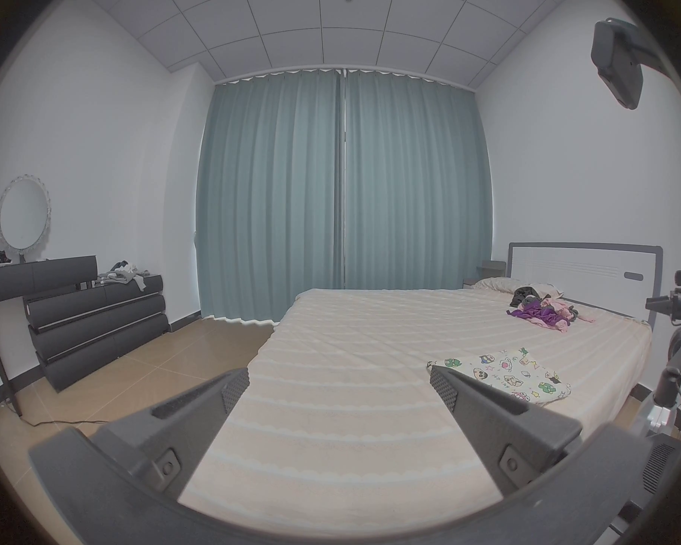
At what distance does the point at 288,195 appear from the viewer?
1.753 metres

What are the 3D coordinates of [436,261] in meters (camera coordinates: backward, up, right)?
(-1.842, 0.112, 0.965)

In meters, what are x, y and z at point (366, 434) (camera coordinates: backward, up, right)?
(-0.273, -0.281, 0.045)

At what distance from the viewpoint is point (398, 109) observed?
5.506 feet

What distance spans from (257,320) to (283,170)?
152.9 cm

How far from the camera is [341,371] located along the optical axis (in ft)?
1.551

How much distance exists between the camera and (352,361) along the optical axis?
1.718 ft

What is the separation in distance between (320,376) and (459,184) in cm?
222.2

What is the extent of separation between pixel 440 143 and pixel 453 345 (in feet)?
6.902

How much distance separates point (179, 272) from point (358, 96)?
2600mm

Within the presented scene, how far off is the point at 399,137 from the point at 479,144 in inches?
40.85

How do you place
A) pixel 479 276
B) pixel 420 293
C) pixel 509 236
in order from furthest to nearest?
1. pixel 479 276
2. pixel 509 236
3. pixel 420 293

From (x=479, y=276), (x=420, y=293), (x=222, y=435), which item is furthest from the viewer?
(x=479, y=276)

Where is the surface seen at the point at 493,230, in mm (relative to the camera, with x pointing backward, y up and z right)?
(-1841, 487, 1737)

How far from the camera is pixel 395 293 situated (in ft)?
4.626

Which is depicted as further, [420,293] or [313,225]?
[313,225]

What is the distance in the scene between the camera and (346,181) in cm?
174.8

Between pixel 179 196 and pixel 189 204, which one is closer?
pixel 179 196

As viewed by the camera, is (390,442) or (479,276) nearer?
(390,442)

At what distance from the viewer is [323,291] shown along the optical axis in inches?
58.75

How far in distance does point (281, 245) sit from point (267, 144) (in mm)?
1054

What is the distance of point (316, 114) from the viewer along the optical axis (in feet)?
5.477

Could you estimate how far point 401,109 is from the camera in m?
1.678
